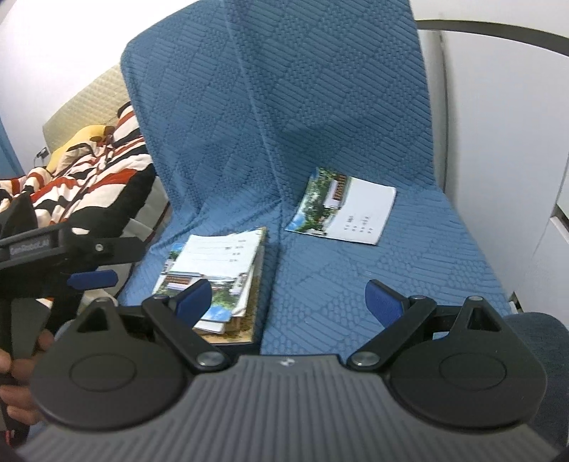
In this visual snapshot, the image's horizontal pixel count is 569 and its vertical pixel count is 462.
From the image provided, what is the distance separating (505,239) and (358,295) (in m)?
0.315

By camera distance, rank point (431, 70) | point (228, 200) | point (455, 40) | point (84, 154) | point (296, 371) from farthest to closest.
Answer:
point (84, 154) > point (228, 200) > point (431, 70) > point (455, 40) > point (296, 371)

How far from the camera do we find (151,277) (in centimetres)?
52.7

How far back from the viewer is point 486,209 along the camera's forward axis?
0.438 m

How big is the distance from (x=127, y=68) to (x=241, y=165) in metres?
0.406

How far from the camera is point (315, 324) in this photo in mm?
357

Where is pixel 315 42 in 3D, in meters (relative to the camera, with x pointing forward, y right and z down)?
(0.404, 0.049, -0.321)

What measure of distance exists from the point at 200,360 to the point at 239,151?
1.871 ft

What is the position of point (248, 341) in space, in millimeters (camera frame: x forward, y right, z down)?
(347, -57, 172)

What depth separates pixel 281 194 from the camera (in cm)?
57.6

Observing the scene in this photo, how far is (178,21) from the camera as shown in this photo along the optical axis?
42.9 centimetres

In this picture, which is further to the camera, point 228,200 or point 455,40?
point 228,200

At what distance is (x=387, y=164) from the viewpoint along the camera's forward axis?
1.732ft

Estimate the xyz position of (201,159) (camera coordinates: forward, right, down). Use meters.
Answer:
(0.616, -0.212, -0.147)

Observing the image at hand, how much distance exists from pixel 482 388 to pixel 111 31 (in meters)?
2.130

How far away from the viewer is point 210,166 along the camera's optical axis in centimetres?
62.3

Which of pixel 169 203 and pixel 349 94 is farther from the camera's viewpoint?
pixel 169 203

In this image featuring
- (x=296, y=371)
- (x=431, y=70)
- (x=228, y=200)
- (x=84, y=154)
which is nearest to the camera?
(x=296, y=371)

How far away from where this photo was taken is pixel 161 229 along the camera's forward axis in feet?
2.253

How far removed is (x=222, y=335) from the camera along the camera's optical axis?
363mm

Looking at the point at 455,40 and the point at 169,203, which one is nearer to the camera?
the point at 455,40

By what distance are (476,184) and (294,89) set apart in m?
0.422

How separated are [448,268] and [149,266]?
616 millimetres
